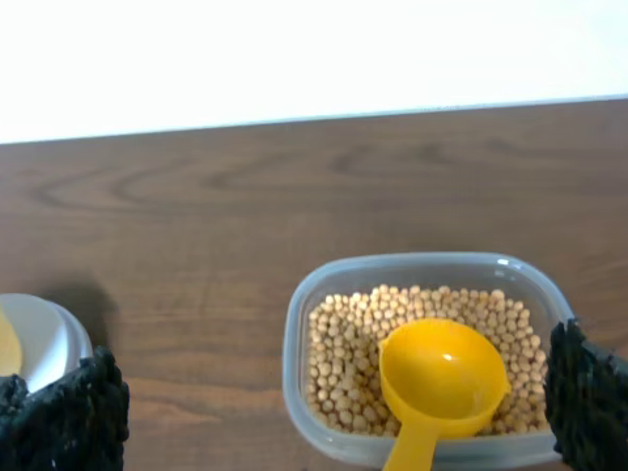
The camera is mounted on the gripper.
* **the bowl at (475, 270) range from camera (mm):** 271
* **lateral move to align with the bowl at (475, 270) (mm):** right 97
* **estimated depth of the yellow scoop at (446, 387) (mm):** 237
* **L/R offset to the yellow scoop at (446, 387) (mm):** right 70
